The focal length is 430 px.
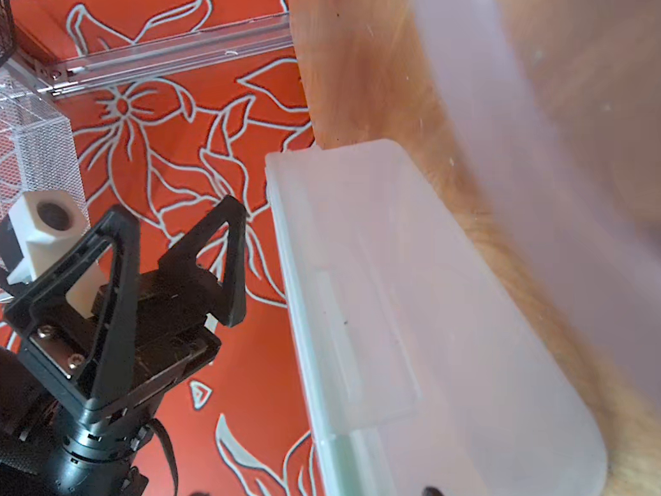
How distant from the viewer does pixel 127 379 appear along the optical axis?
210 mm

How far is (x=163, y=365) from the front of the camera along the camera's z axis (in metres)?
0.240

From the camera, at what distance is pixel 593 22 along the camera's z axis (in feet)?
0.304

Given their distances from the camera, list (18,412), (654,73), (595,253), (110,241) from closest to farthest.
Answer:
(654,73)
(595,253)
(110,241)
(18,412)

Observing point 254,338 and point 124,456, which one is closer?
point 124,456

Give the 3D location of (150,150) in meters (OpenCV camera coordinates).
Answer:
(-0.282, -0.139, 0.666)

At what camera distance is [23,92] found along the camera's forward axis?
585 mm

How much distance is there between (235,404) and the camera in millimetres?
644

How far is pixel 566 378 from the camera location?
0.127 meters

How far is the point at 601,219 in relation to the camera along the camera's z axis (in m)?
0.101

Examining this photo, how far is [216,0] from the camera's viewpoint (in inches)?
23.86

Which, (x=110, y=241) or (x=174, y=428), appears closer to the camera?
(x=110, y=241)

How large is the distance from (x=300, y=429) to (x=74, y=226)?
506 mm

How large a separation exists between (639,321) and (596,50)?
55 mm

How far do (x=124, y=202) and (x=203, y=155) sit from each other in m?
0.140

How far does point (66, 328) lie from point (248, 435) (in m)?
0.492

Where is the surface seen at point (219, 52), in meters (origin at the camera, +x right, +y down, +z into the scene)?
(-0.171, -0.276, 0.662)

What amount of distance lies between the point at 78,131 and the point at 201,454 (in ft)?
1.650

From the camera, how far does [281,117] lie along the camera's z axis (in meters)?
0.686

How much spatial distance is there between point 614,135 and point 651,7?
0.88 inches

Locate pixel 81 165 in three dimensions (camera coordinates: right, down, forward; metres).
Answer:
(-0.387, -0.118, 0.657)

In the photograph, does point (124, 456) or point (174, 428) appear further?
point (174, 428)

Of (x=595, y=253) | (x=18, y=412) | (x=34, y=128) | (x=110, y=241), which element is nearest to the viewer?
(x=595, y=253)
